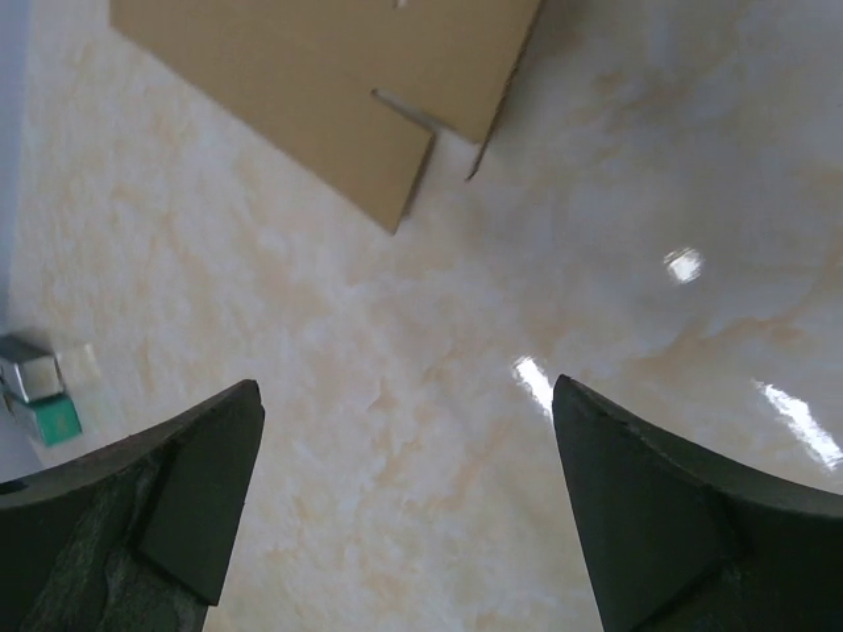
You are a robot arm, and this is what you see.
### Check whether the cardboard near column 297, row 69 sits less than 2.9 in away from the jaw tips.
no

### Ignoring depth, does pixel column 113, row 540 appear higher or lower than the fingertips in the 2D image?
lower

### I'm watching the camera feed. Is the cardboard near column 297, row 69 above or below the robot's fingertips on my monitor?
above

